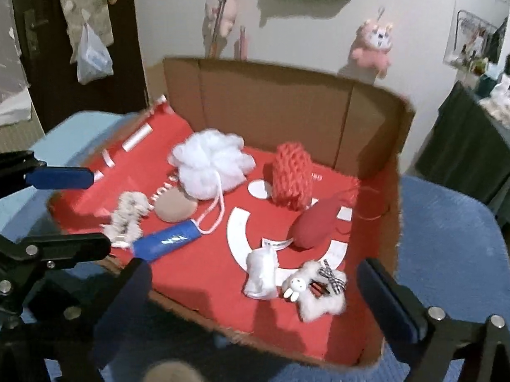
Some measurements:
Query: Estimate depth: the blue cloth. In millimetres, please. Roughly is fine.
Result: About 239 millimeters from the camera.
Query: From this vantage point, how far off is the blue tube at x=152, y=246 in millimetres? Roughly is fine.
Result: Looks like 241 millimeters.
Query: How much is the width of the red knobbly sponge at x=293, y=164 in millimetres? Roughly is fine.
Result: Around 45 millimeters, I'd say.
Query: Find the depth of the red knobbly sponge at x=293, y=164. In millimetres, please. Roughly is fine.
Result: Around 287 millimeters.
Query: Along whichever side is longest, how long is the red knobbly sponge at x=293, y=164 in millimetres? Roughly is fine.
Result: Around 79 millimeters long.
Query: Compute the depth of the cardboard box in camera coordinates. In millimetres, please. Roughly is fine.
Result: It's 294 millimeters away.
